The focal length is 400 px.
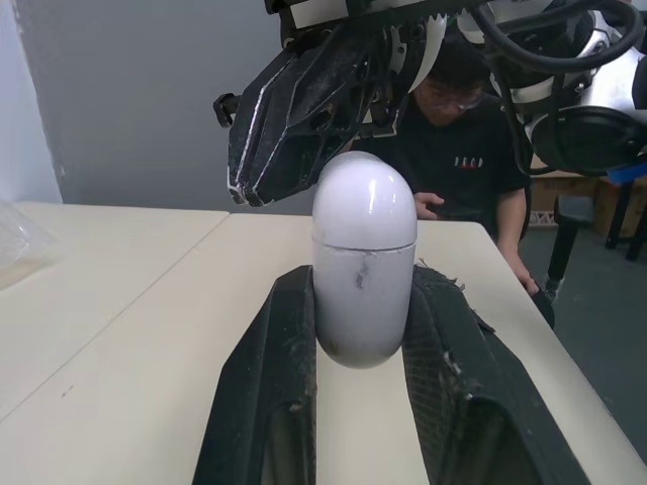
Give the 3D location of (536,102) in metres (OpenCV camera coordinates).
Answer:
(0.138, -0.094, 0.260)

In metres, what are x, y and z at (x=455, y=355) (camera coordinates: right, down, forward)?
(0.020, 0.017, 0.063)

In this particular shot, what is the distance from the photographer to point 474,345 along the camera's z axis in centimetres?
6.5

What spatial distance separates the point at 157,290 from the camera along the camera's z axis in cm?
43.6

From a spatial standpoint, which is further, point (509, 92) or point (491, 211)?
point (491, 211)

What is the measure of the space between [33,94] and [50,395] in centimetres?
75.6

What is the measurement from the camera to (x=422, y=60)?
164mm

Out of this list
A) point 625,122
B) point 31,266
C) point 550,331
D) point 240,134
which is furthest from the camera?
point 31,266

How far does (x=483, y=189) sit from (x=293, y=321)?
3.169ft

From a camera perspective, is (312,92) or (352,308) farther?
(312,92)

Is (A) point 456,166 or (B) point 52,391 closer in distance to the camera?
(B) point 52,391

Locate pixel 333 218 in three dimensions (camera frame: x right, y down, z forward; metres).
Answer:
(0.001, -0.005, 0.075)

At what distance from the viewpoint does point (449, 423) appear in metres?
0.062

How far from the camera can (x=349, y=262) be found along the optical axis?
0.074m

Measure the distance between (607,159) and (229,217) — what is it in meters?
0.554

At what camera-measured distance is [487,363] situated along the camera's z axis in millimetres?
63

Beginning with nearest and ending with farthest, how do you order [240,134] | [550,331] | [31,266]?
[240,134]
[550,331]
[31,266]

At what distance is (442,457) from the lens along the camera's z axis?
6.5cm

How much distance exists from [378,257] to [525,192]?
3.272ft

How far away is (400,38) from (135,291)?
393 mm

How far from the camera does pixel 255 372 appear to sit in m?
0.063

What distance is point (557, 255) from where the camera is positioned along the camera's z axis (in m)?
0.913

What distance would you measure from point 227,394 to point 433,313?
0.121 feet
